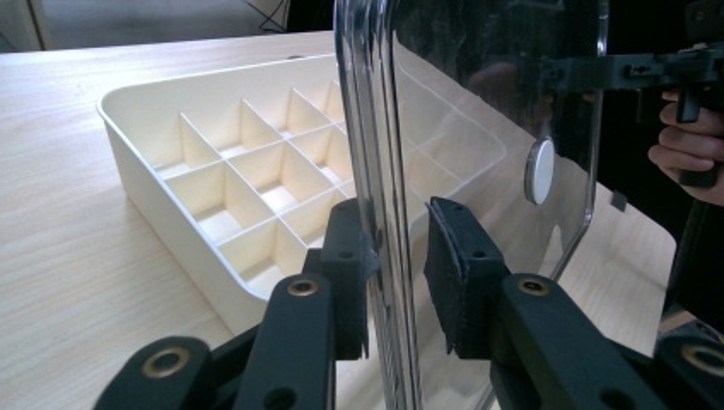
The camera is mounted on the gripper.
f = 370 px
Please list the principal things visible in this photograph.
Compartmented box, clear plastic panel, gripper jaws, table, hand
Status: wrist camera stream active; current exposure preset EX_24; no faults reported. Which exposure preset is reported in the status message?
The reported exposure preset is EX_24.
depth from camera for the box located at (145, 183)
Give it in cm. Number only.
22.9
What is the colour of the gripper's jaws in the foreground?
The gripper's jaws are black.
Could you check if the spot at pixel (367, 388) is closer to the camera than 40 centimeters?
Yes.
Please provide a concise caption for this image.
Gripper with a transparent lid beside a divided storage box
